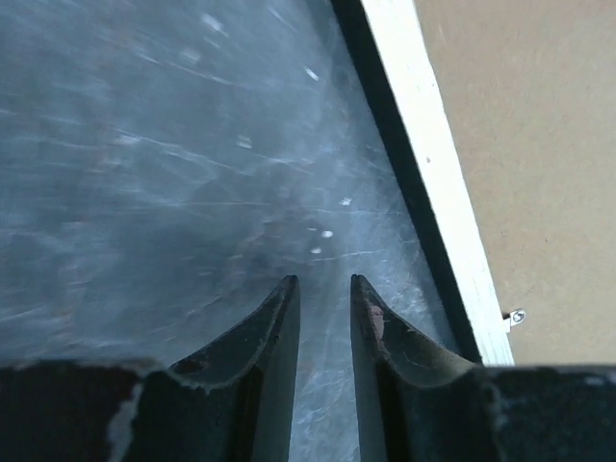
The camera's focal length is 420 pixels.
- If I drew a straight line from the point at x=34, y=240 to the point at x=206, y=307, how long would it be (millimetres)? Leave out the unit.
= 56
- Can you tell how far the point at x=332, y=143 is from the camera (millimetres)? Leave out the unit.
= 142
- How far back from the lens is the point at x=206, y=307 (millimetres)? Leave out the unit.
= 149
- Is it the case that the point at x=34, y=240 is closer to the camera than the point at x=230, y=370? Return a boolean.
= false
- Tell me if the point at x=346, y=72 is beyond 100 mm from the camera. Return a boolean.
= true
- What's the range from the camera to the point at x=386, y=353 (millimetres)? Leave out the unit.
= 78
